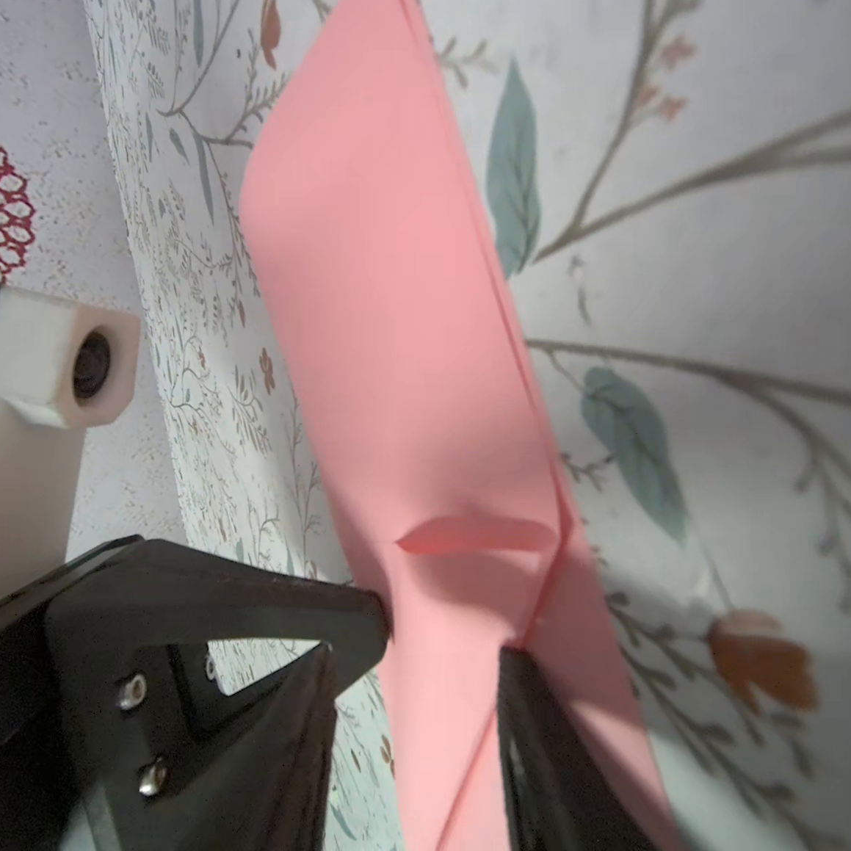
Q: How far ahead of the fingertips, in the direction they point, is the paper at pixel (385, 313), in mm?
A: 45
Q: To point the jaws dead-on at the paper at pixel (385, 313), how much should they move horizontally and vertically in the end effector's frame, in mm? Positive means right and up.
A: (-5, 54)
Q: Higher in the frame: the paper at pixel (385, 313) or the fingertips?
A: the paper at pixel (385, 313)
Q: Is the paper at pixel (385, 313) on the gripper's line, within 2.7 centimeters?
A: nope
